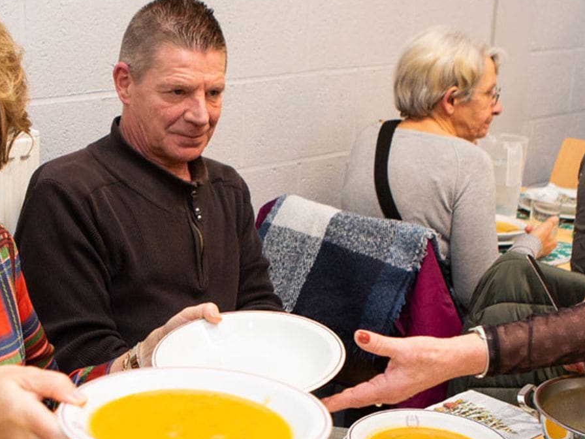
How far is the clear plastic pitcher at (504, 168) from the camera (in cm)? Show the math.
Opposite edges: (508, 134), (499, 215)
Real size ≈ 27.4 cm
Apparent size = √((508 - 499)² + (215 - 134)²) = 81 px
Focal length ≈ 1040 px
Distance = focal length · real size / apparent size = 1040 · 27.4 / 81 = 351.8 cm
